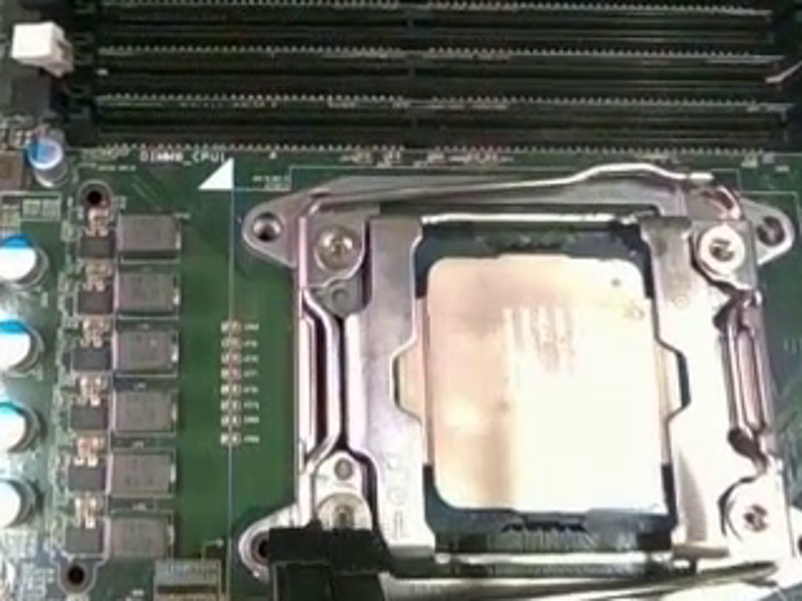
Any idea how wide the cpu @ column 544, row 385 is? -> 4.2 centimeters
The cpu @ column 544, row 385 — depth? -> Maybe 17.2 centimeters.
